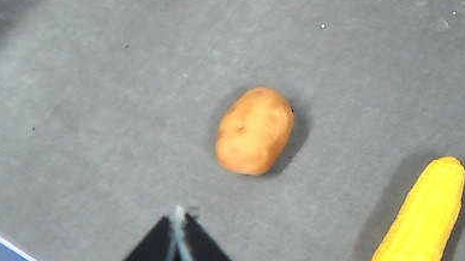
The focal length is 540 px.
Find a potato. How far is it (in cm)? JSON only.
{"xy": [256, 126], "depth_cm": 48.1}
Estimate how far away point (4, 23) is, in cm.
70.4
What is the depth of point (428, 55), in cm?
54.5
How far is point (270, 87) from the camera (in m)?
0.566
